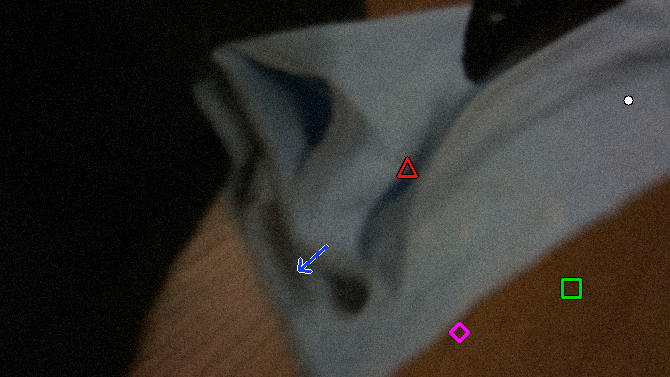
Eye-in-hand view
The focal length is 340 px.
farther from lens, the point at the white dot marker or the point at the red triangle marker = the point at the white dot marker
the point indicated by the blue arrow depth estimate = 172 mm
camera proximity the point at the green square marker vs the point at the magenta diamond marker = the point at the magenta diamond marker
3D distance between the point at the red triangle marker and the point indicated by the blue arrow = 91 mm
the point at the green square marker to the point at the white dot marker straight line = 196 mm
